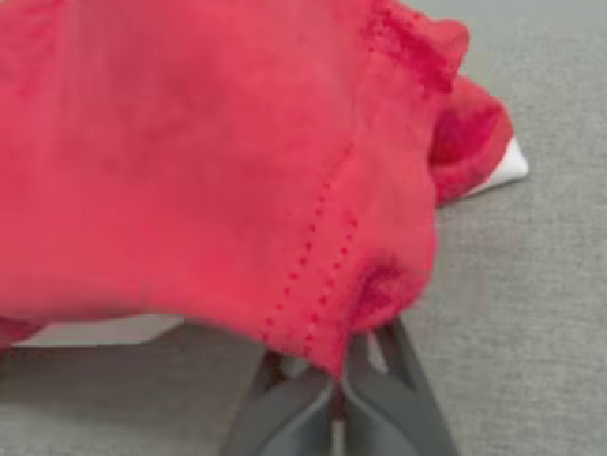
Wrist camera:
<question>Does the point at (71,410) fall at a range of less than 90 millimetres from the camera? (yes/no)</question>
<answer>No</answer>
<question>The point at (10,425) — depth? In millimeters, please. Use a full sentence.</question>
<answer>The depth of the point at (10,425) is 180 millimetres.</answer>
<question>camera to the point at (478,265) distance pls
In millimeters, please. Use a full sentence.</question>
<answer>In camera coordinates, the point at (478,265) has a depth of 194 millimetres.</answer>
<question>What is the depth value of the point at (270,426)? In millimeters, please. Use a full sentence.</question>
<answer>The camera's distance to the point at (270,426) comes out to 76 millimetres.</answer>
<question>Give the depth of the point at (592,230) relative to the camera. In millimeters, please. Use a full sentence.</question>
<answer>The scene depth at the point at (592,230) is 198 millimetres.</answer>
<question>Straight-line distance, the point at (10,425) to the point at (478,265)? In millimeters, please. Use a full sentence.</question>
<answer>The point at (478,265) lies at a distance from the point at (10,425) of about 136 millimetres.</answer>
